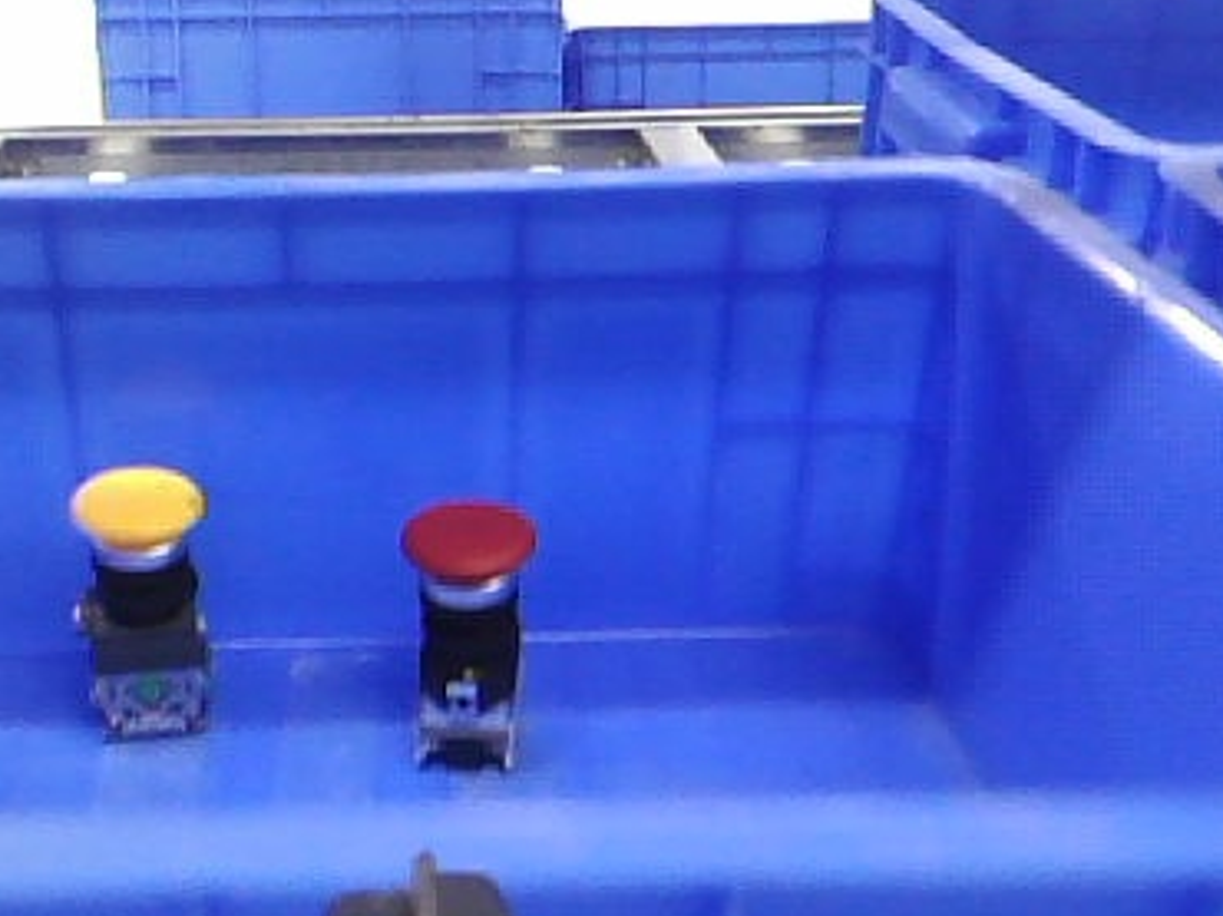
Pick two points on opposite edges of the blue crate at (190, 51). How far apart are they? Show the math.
Physical size ≈ 33.7 cm
Endpoints: (101, 52), (561, 44)
Apparent size = √((561 - 101)² + (52 - 44)²) = 460 px
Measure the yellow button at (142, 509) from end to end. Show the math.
Physical size ≈ 3.7 cm
Endpoints: (71, 509), (203, 509)
Apparent size = 203 - 71 = 132 px
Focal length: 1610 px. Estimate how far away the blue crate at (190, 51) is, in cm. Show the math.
Distance = focal length × physical size / apparent size = 1610 × 33.7 / 460 = 118.0 cm
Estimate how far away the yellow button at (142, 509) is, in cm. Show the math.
Distance = focal length × physical size / apparent size = 1610 × 3.7 / 132 = 45.1 cm
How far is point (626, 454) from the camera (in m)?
0.492
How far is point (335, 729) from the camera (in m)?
0.483
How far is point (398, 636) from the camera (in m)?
0.521
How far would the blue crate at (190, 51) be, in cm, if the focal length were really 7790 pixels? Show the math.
Distance = focal length × physical size / apparent size = 7790 × 33.7 / 460 = 570.7 cm
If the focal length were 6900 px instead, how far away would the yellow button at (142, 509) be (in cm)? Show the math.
Distance = focal length × physical size / apparent size = 6900 × 3.7 / 132 = 193.4 cm
